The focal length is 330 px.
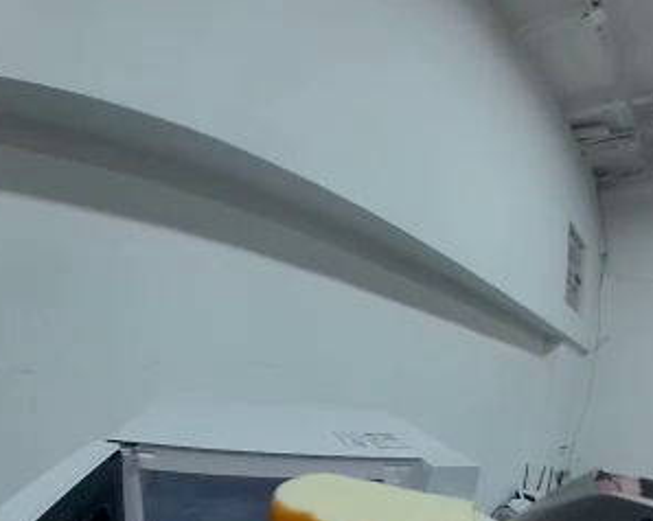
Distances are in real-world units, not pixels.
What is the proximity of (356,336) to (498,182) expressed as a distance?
0.993 meters

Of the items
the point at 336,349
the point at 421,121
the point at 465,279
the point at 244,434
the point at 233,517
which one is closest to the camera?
the point at 244,434

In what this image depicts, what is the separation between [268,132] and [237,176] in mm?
140

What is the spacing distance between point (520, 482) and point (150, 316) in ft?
7.534

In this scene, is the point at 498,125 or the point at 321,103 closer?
the point at 321,103

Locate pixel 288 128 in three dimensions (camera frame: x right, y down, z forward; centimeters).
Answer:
(-9.5, -32.3, 84.2)

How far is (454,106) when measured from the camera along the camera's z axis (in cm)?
130.4

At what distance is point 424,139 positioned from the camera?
1.149m

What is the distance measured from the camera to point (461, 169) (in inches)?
49.71

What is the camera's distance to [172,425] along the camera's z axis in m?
0.366

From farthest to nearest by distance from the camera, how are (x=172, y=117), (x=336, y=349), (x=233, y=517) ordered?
1. (x=336, y=349)
2. (x=172, y=117)
3. (x=233, y=517)

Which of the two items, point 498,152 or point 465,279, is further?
point 498,152

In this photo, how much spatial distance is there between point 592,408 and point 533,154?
6.851 feet

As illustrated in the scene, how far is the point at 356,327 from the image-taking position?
3.498ft

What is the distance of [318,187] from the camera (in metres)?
0.873

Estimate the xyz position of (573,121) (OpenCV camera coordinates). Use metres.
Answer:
(1.848, -1.256, 2.283)

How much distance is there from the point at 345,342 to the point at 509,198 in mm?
1090

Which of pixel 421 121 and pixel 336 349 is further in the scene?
pixel 421 121

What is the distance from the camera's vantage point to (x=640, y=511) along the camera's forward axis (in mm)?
86

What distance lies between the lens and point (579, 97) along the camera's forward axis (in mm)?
2088

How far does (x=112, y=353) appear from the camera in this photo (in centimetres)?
68.3

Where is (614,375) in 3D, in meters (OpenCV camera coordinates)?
(2.361, 0.777, 1.981)

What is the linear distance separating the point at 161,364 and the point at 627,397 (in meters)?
3.074
